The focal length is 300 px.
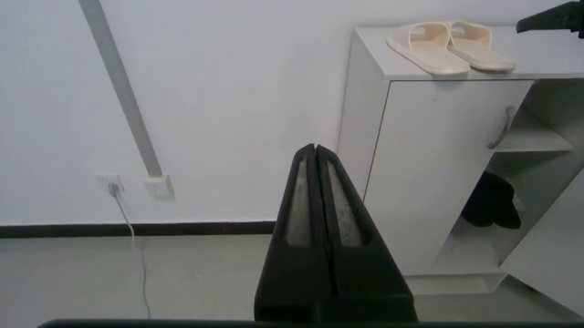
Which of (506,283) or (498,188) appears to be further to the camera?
(506,283)

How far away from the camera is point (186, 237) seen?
4.038 feet

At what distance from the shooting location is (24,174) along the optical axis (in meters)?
1.01

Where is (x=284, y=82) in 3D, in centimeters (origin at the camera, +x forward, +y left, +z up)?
(85.5, 1.4, 24.6)

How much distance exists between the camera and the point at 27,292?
1059 mm

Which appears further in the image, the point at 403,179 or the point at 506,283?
the point at 506,283

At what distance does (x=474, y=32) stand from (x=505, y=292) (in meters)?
1.05

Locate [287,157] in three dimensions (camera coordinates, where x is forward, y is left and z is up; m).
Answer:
(1.009, 0.004, 0.035)

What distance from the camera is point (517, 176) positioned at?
0.91 metres

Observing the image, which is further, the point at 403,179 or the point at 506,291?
the point at 506,291

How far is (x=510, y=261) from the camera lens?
0.96 m

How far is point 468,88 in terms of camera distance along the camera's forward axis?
55.6cm

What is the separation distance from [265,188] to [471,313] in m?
0.90

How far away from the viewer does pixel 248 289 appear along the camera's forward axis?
1.09 metres

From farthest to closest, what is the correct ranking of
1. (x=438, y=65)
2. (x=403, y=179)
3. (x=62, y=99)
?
(x=62, y=99) > (x=403, y=179) > (x=438, y=65)

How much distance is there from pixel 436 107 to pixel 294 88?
0.42 m

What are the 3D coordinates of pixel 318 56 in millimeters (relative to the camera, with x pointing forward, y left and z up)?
(816, -83, 308)

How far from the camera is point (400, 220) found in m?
0.80

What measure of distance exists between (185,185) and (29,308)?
683mm

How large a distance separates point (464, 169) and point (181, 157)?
2.750 ft

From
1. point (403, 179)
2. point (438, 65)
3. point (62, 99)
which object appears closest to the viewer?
point (438, 65)

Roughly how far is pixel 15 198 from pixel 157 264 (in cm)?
55.9

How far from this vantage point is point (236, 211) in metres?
1.18
